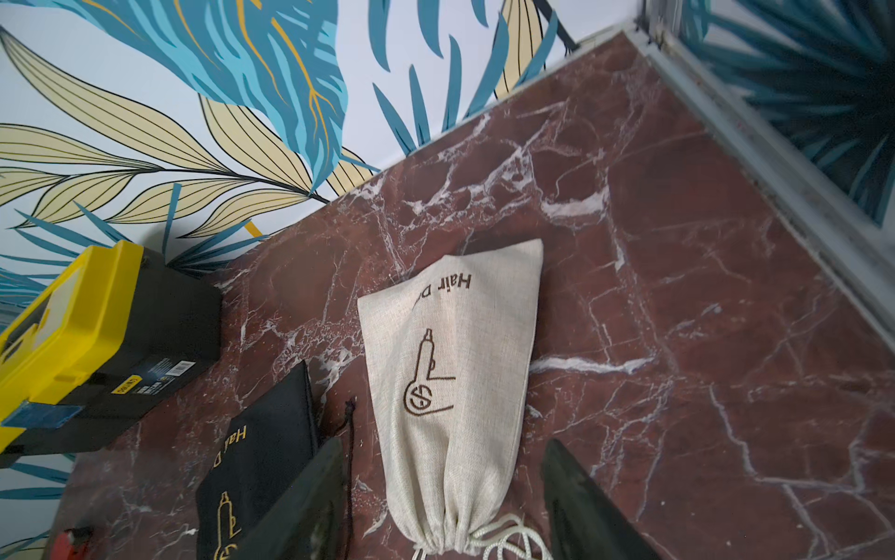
Along the approach axis, how far is the black drawstring pouch at (271, 442) ahead of the jaws?
A. 15.2 centimeters B. 31.6 centimeters
A. 15.2 centimeters
How far sideways must you move the gripper to be aligned with the black drawstring pouch at (271, 442)?
A. 17.3 centimeters left B. 17.3 centimeters right
A. 17.3 centimeters left
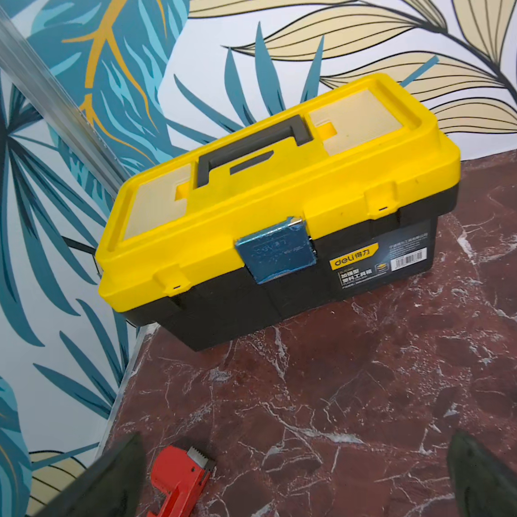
Along the approach axis, how far is the slim handle at (291, 127) ahead of the jaws?
A. 12.3 centimeters B. 19.3 centimeters C. 30.1 centimeters D. 47.0 centimeters
C. 30.1 centimeters
How far sideways must you move the gripper to be aligned with the slim handle at (291, 127)?
0.4 centimeters left
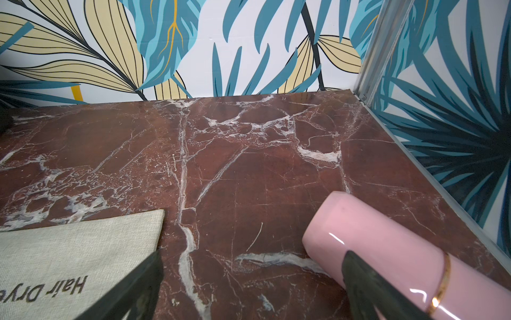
Along the approach axis, how far is the beige pouch at (62, 264) ahead of the jaws?
A. 5.4 centimeters B. 8.7 centimeters
A. 5.4 centimeters
How far sideways must you move the gripper to be aligned with the beige pouch at (62, 264)?
A. 19.4 centimeters right B. 19.4 centimeters left
B. 19.4 centimeters left
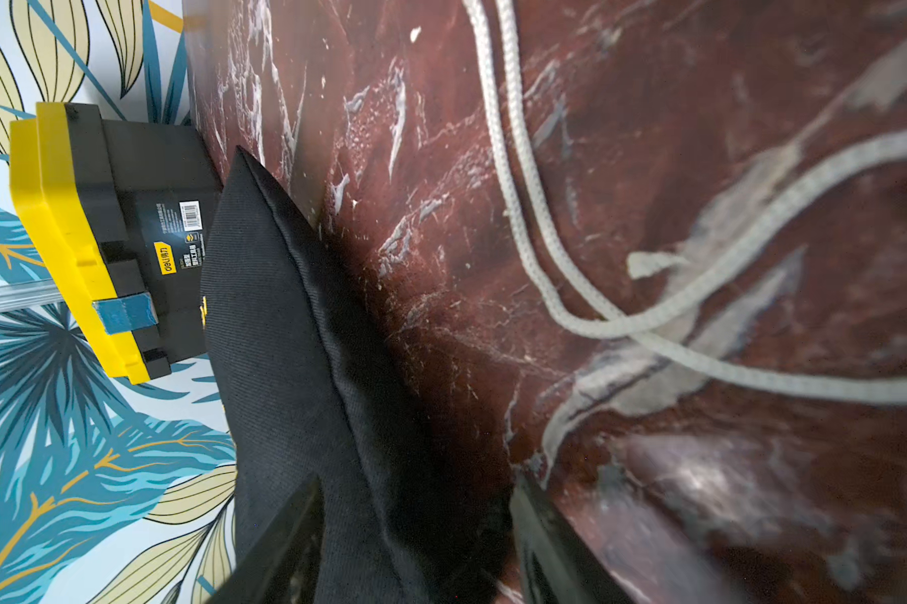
Along the approach axis, how far is the yellow-lidded toolbox at (116, 187) ahead of the jaws?
A. 30.0 centimeters B. 63.5 centimeters C. 14.2 centimeters
A. 30.0 centimeters
How far sideways must you move the gripper to be aligned with the yellow-lidded toolbox at (116, 187)?
A. 31.6 centimeters right B. 31.6 centimeters left
B. 31.6 centimeters left
